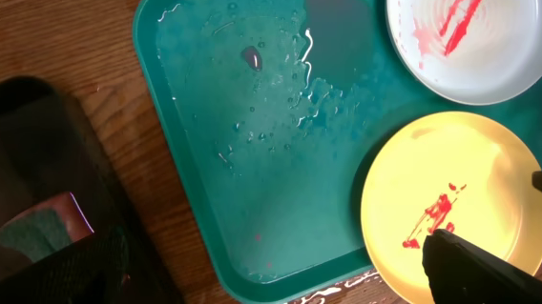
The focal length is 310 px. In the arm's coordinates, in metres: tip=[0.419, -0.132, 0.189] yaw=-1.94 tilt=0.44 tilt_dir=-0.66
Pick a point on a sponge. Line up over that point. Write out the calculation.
Sponge: pixel (37, 233)
Going straight down, the gripper lands at: (247, 162)
Offset right in the image: about -0.163 m
Offset up in the image: about -0.051 m
Image right, in the arm's axes = (cos(yaw), sin(yaw)) = (cos(-1.94), sin(-1.94)) = (-0.361, -0.933)
Image up, in the arm's axes = (-sin(yaw), cos(yaw)) = (0.933, -0.361)
Move = offset right * image right + offset up * image up = -0.163 * (-0.361, -0.933) + (-0.051) * (0.933, -0.361) = (0.011, 0.170) m
New position = tip + move = (0.419, -0.132) + (0.011, 0.170) = (0.430, 0.038) m
Length of the move = sqrt(0.011^2 + 0.170^2) = 0.170 m
Lined up to begin with (within 0.02 m)? 0.170 >= 0.02, so no
